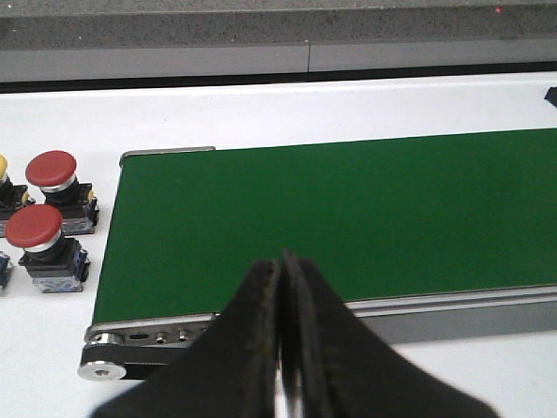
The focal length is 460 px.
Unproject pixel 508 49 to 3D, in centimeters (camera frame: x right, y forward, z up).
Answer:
(28.3, 56.1, 19.7)

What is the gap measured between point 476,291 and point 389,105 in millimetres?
291

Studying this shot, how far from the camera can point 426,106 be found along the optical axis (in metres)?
0.536

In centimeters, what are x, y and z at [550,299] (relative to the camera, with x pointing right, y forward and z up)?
(18.1, 31.2, -6.0)

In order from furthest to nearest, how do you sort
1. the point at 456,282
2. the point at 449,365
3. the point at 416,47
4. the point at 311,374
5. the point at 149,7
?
the point at 416,47
the point at 149,7
the point at 449,365
the point at 456,282
the point at 311,374

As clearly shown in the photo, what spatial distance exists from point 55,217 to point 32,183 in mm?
49

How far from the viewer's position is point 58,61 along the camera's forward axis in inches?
20.78

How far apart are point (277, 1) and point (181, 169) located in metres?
0.247

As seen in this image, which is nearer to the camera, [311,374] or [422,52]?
[311,374]

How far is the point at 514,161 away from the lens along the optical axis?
379 mm

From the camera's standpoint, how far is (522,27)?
0.533 m

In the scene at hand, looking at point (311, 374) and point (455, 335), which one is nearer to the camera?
point (311, 374)

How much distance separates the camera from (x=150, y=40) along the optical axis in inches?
20.08

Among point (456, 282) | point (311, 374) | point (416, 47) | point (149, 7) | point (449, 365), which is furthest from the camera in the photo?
point (416, 47)

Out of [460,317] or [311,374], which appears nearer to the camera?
[311,374]

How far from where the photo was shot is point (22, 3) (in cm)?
49.3

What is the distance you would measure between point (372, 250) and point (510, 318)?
0.108 meters

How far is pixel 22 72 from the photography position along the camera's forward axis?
1.764 feet

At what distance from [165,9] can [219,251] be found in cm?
30.4

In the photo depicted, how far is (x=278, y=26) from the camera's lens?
19.85 inches

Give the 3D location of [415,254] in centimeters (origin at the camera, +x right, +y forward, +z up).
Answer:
(9.5, 32.1, -3.1)

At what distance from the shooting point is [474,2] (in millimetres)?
503

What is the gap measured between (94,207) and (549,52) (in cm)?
56.1
